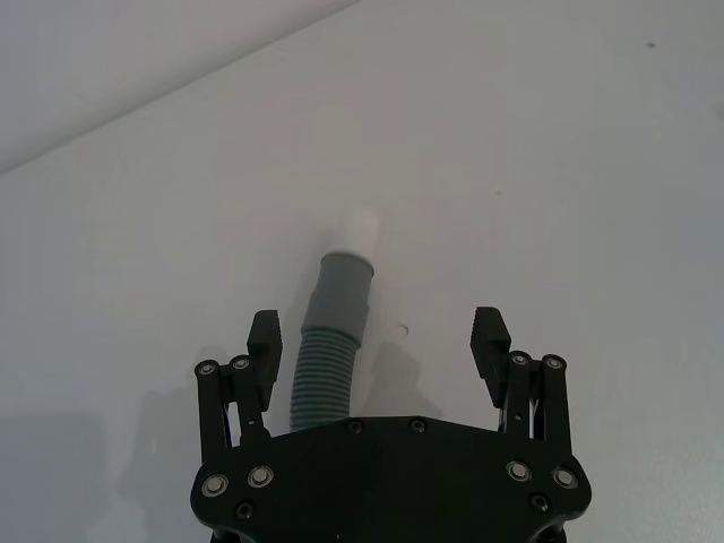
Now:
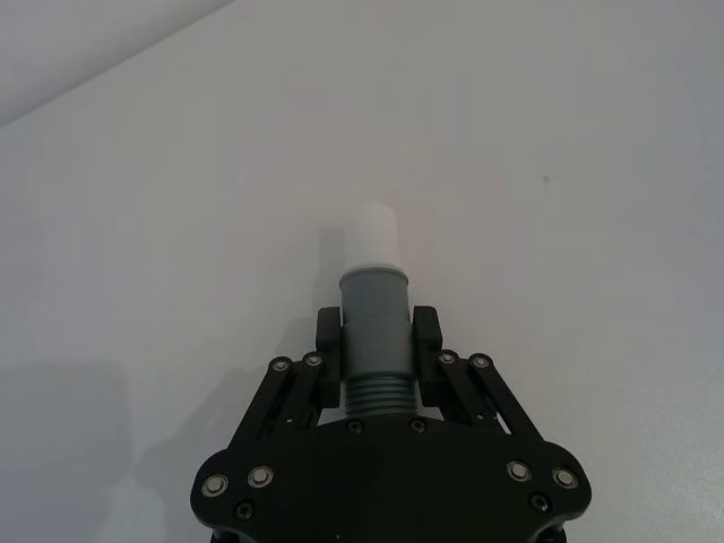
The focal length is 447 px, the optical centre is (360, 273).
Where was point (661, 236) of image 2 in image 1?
[584, 243]
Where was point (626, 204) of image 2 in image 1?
[558, 217]
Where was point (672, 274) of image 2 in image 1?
[591, 271]
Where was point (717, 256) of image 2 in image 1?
[628, 259]
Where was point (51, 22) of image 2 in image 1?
[109, 68]
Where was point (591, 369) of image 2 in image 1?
[521, 341]
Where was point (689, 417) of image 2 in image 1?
[597, 380]
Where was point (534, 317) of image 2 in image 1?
[479, 301]
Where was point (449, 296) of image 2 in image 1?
[412, 284]
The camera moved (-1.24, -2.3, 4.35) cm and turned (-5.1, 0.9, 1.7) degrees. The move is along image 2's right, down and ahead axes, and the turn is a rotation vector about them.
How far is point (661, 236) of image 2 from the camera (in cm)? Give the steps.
Match in image 1: (584, 243)
Lens distortion: small
Without the rotation = (584, 243) rotated by (5.1, -0.9, -1.7) degrees = (576, 196)
Parallax in x = 576 − 661 = -85 px
Pixels from centre = 576 − 360 = 216 px
Depth = (focal length × move right − pixels from centre × move ahead) / parallax = (447 × (-1.24) − 216 × 4.35) / (-85) = (-554.28 − 939.6) / (-85) = -1493.88 / (-85) = 17.6 cm
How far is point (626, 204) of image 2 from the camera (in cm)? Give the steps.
Match in image 1: (558, 217)
Lens distortion: small
Without the rotation = (558, 217) rotated by (5.1, -0.9, -1.7) degrees = (550, 171)
Parallax in x = 550 − 626 = -76 px
Pixels from centre = 550 − 360 = 190 px
Depth = (focal length × move right − pixels from centre × move ahead) / parallax = (447 × (-1.24) − 190 × 4.35) / (-76) = (-554.28 − 826.5) / (-76) = -1380.78 / (-76) = 18.2 cm
